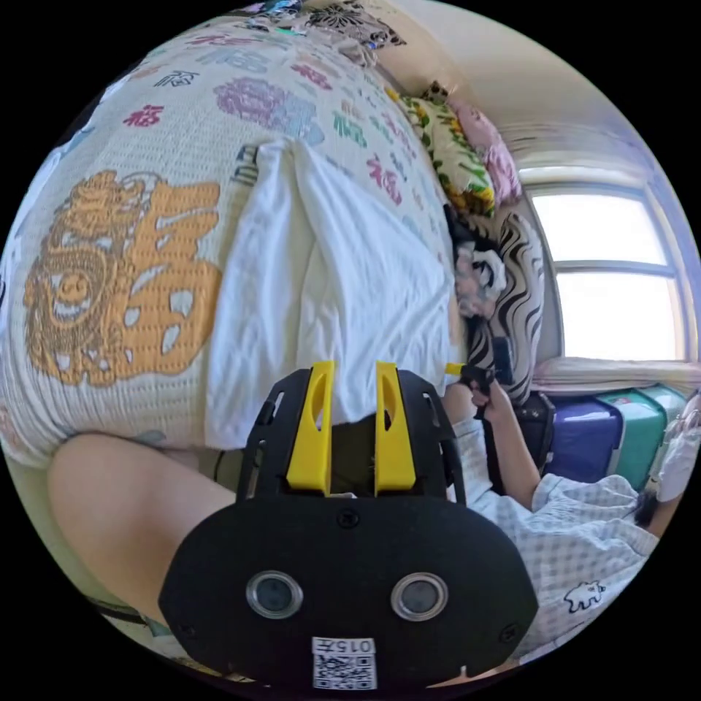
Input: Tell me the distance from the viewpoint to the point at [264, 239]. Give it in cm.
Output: 15.5 cm, roughly.
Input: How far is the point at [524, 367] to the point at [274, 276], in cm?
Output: Close to 86.6 cm.
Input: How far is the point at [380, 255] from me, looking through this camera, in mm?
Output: Roughly 291 mm.
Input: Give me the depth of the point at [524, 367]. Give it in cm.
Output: I'd estimate 62.7 cm.
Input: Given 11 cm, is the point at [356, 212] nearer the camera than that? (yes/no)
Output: No.
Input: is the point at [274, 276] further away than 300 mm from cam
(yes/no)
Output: No.
